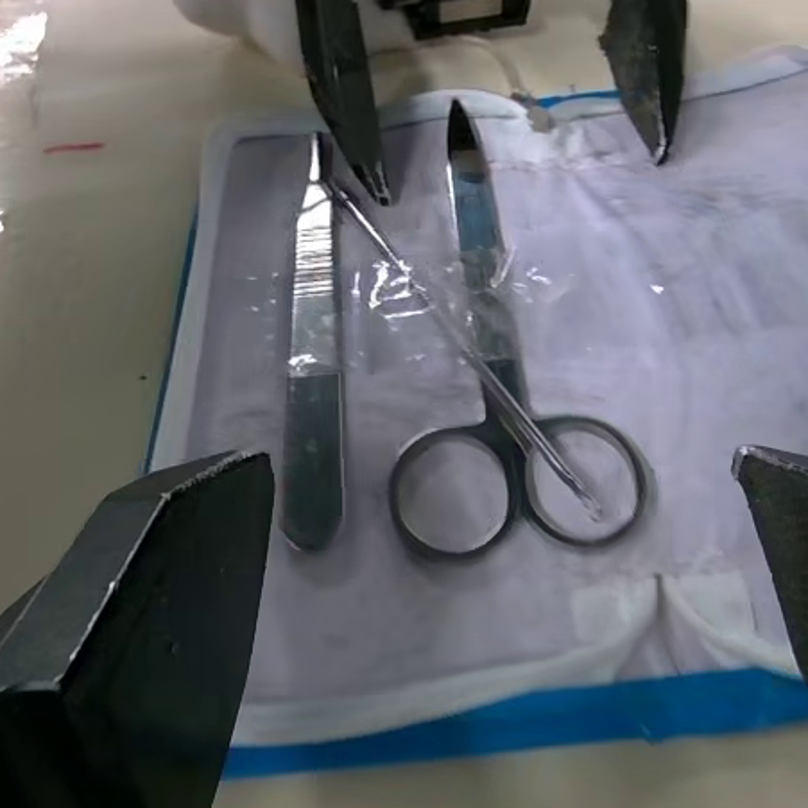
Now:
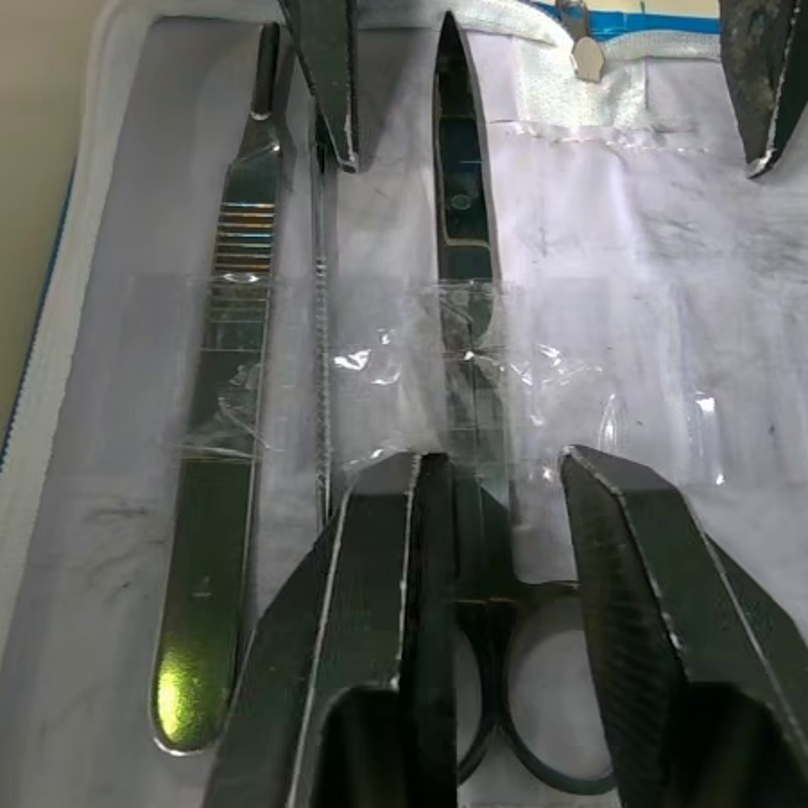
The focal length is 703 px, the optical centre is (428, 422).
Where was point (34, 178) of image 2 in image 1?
[167, 241]
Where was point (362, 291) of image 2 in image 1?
[401, 266]
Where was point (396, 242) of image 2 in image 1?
[422, 236]
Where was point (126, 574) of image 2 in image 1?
[254, 449]
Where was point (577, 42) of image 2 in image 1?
[530, 110]
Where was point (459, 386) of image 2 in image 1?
[479, 308]
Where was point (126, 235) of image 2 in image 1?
[234, 257]
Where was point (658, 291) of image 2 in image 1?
[614, 235]
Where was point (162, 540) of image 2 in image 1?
[277, 427]
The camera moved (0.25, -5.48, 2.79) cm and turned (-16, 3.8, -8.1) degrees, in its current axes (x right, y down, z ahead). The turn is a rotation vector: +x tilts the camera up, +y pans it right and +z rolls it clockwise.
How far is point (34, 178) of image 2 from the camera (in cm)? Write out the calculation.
In image 1: (167, 241)
Lens distortion: small
With the camera's turn undone = (167, 241) rotated by (16, -3.8, 8.1) degrees = (121, -47)
Parallax in y = -47 - 178 = -225 px
Pixels from centre = -47 - 422 = -469 px
Depth = (focal length * move down - pixels from centre * move ahead) / parallax = (703 * (-5.48) - (-469) * 2.79) / (-225) = (-3852.44 - (-1308.51)) / (-225) = -2543.93 / (-225) = 11.3 cm
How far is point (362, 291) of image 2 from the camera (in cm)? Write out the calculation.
In image 1: (401, 266)
Lens distortion: small
With the camera's turn undone = (401, 266) rotated by (16, -3.8, 8.1) degrees = (388, 33)
Parallax in y = 33 - 291 = -258 px
Pixels from centre = 33 - 422 = -389 px
Depth = (focal length * move down - pixels from centre * move ahead) / parallax = (703 * (-5.48) - (-389) * 2.79) / (-258) = (-3852.44 - (-1085.31)) / (-258) = -2767.13 / (-258) = 10.7 cm
